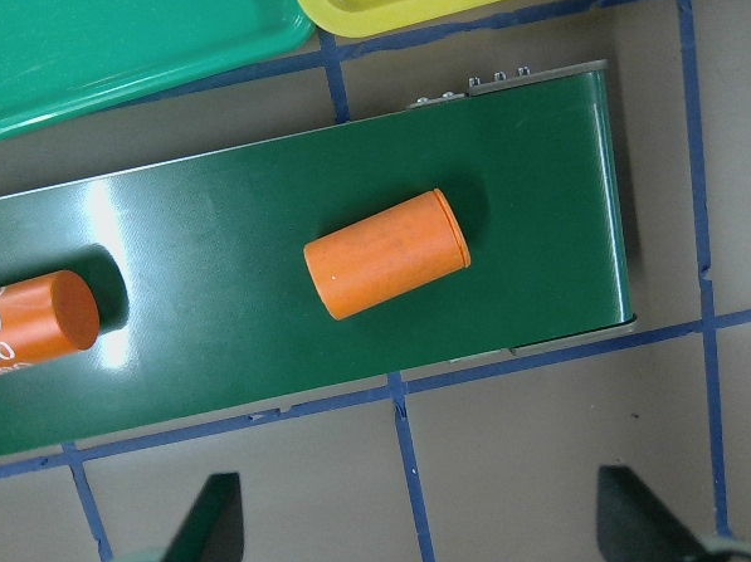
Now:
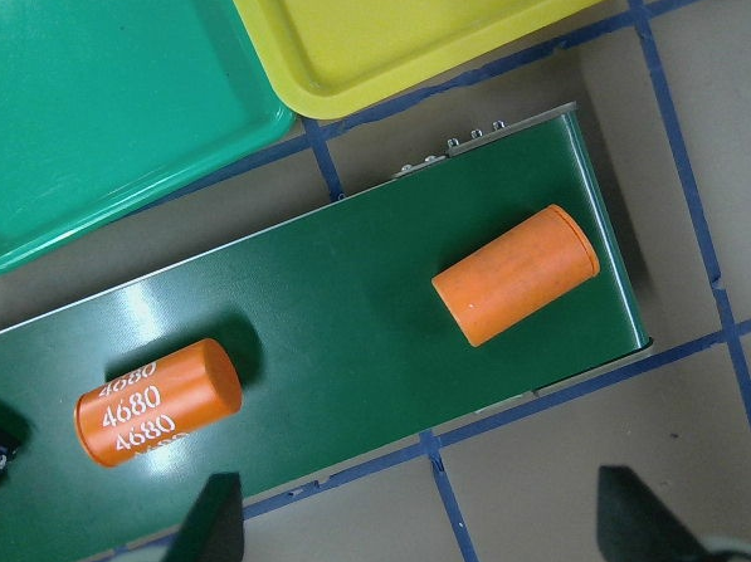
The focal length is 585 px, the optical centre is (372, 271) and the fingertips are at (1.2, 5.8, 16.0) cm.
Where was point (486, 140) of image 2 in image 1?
[508, 84]
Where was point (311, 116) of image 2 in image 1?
[330, 30]
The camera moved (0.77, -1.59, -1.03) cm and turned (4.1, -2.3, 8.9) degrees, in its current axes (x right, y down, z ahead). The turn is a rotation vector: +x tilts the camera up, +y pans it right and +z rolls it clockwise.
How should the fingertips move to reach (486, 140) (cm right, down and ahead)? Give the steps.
In image 1: (508, 84)
Lens distortion: small
With the camera's turn undone = (508, 84) rotated by (-4.1, 2.3, -8.9) degrees = (503, 107)
Disparity in y = 107 - 140 = -33 px
Pixels from centre = 107 - 271 = -164 px
Depth = (focal length * move down - pixels from centre * move ahead) / disparity = (585 * (-1.59) - (-164) * (-1.03)) / (-33) = (-930.15 - 168.92) / (-33) = -1099.07 / (-33) = 33.3 cm
Right of the camera = (x - centre x) * depth / focal length = (486 - 372) * 33.3 / 585 = 6.5 cm
Down from the camera = (y - centre y) * depth / focal length = (140 - 271) * 33.3 / 585 = -7.5 cm
Offset = (right, down, depth) - fingertips = (6.5, -7.5, 33.3) - (1.2, 5.8, 16.0) = (5.3, -13.3, 17.3) cm
Is that point where the fingertips would close? no
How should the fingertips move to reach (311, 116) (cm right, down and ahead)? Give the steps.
In image 1: (330, 30)
Lens distortion: small
With the camera's turn undone = (330, 30) rotated by (-4.1, 2.3, -8.9) degrees = (322, 85)
Disparity in y = 85 - 116 = -31 px
Pixels from centre = 85 - 271 = -186 px
Depth = (focal length * move down - pixels from centre * move ahead) / disparity = (585 * (-1.59) - (-186) * (-1.03)) / (-31) = (-930.15 - 191.58) / (-31) = -1121.73 / (-31) = 36.2 cm
Right of the camera = (x - centre x) * depth / focal length = (311 - 372) * 36.2 / 585 = -3.8 cm
Down from the camera = (y - centre y) * depth / focal length = (116 - 271) * 36.2 / 585 = -9.6 cm
Offset = (right, down, depth) - fingertips = (-3.8, -9.6, 36.2) - (1.2, 5.8, 16.0) = (-5.0, -15.4, 20.2) cm
Is that point where the fingertips would close? no
